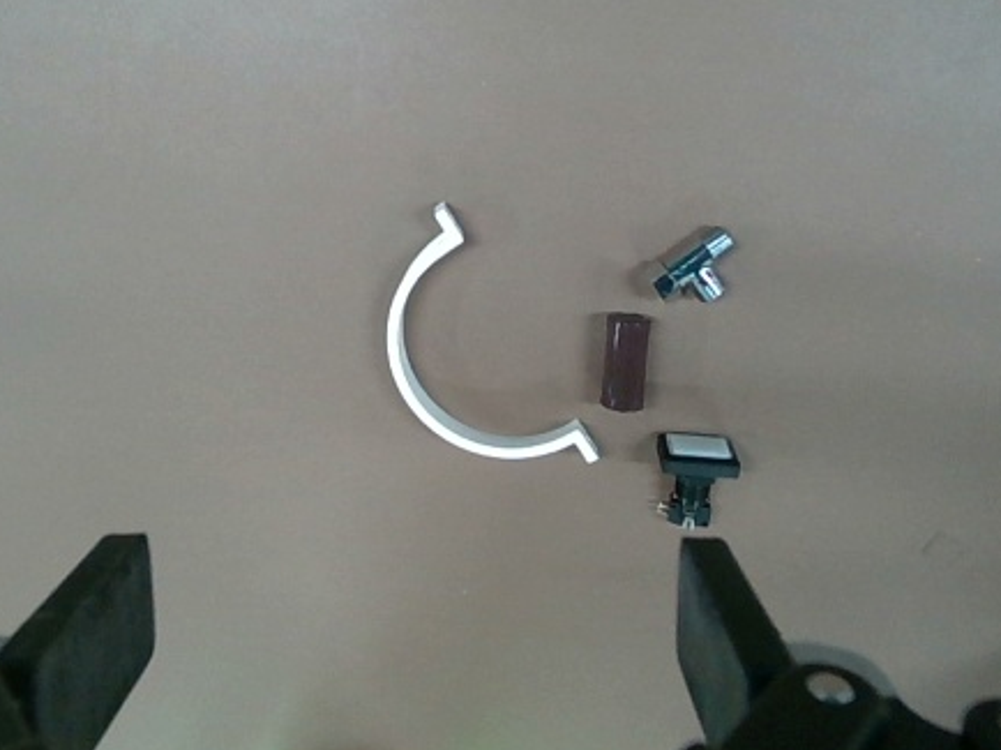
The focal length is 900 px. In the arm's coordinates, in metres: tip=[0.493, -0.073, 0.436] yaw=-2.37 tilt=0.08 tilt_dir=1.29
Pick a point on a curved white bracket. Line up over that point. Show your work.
Curved white bracket: at (446, 425)
Going straight down, the gripper lands at: (499, 259)
Error right in the image ≈ -0.037 m
Error up in the image ≈ -0.112 m
Image right, in the arm's axes = (cos(yaw), sin(yaw)) = (cos(-2.37), sin(-2.37)) = (-0.717, -0.697)
Image up, in the arm's axes = (-sin(yaw), cos(yaw)) = (0.697, -0.717)
Move = error right * image right + error up * image up = -0.037 * (-0.717, -0.697) + (-0.112) * (0.697, -0.717) = (-0.052, 0.106) m
New position = tip + move = (0.493, -0.073) + (-0.052, 0.106) = (0.441, 0.033) m
Length of the move = sqrt((-0.052)^2 + 0.106^2) = 0.118 m
Lined up to begin with (within 0.02 m)? 0.118 >= 0.02, so no
